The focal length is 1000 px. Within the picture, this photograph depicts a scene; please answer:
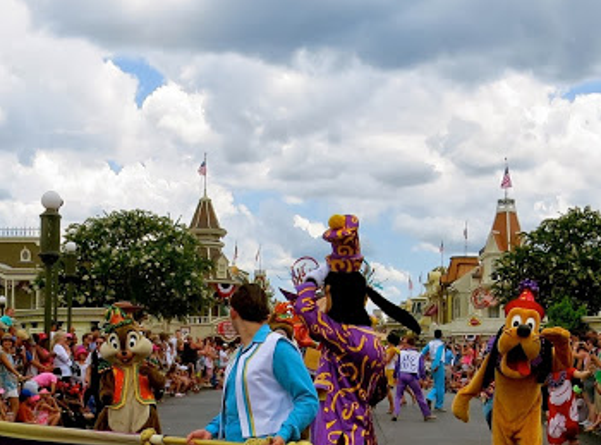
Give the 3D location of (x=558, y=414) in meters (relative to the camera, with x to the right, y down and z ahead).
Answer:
(3.47, 2.59, 13.31)

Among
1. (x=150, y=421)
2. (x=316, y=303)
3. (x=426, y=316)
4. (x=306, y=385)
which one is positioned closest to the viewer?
(x=306, y=385)

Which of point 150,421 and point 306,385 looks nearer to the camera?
point 306,385

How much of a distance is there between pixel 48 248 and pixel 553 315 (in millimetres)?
32756

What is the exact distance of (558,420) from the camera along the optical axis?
43.8ft

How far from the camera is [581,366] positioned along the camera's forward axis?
15.9m

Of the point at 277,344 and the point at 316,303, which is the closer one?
the point at 277,344

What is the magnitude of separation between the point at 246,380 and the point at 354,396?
1447 mm

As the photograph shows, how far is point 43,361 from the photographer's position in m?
15.6

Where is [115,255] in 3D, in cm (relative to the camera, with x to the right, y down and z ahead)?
(-1020, 182, 5484)

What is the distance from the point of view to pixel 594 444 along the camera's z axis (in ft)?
47.5

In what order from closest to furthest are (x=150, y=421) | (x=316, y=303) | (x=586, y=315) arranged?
(x=316, y=303) → (x=150, y=421) → (x=586, y=315)

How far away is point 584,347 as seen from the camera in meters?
16.4

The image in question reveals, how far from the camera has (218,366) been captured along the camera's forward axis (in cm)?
3175

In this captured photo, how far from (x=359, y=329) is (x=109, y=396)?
2932mm

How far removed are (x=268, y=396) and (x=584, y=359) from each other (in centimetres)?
1162

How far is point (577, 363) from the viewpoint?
1592 centimetres

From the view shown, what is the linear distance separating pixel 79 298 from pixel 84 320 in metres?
2.06

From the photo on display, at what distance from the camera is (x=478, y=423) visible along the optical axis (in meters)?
17.5

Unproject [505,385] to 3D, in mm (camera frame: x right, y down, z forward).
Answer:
(1619, 1289, 7825)

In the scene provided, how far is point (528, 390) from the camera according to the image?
25.5 feet

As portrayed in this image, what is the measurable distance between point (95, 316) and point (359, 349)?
50.6m

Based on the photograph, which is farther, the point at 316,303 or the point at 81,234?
the point at 81,234
